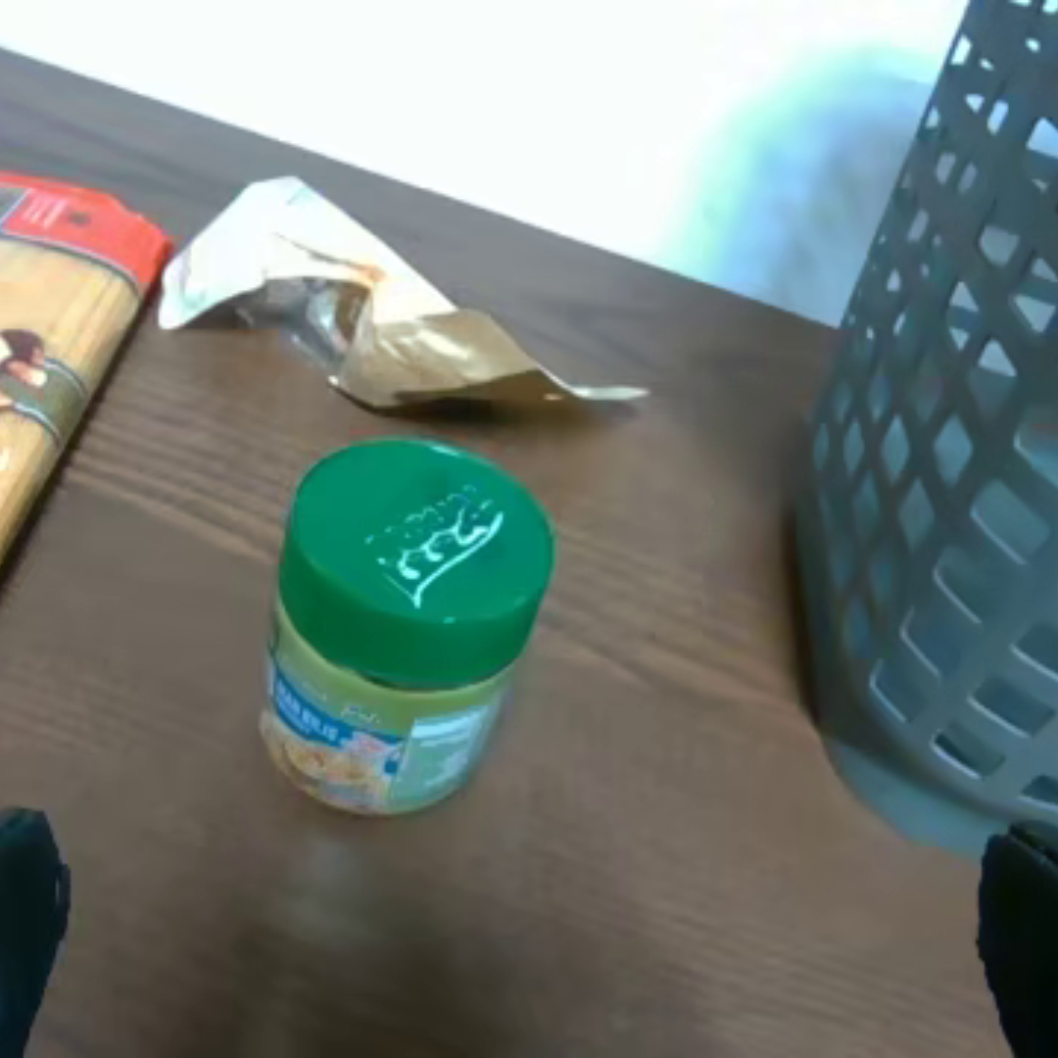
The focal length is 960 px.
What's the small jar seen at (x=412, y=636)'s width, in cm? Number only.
5.9
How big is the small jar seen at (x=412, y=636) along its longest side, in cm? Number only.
10.2
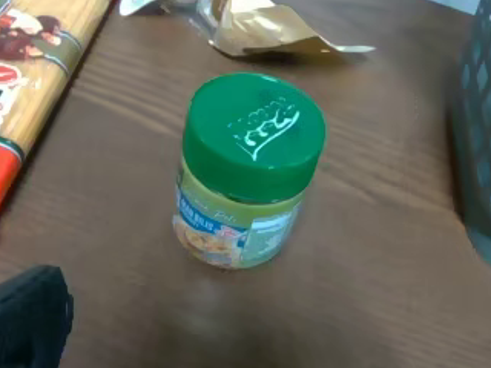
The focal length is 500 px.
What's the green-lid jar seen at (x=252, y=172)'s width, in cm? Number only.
5.9
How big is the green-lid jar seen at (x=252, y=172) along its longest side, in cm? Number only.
10.1
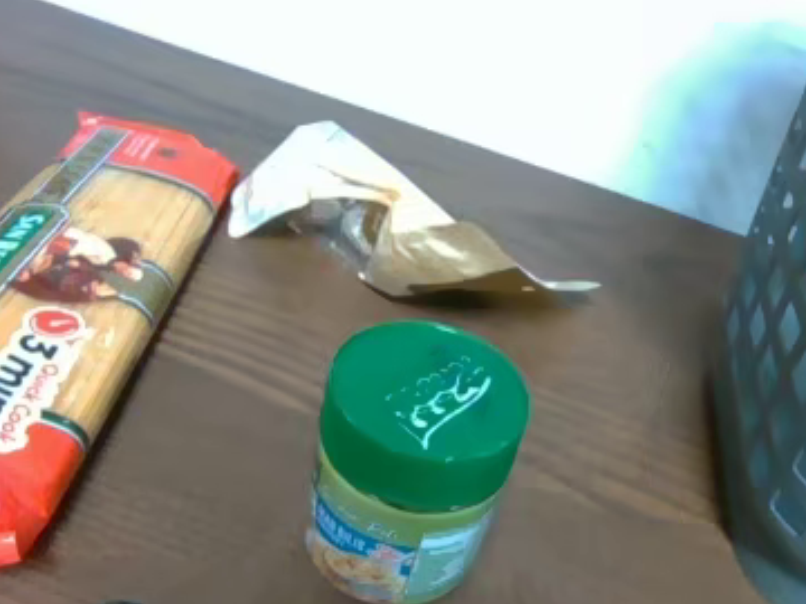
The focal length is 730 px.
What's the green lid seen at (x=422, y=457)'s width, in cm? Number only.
6.0
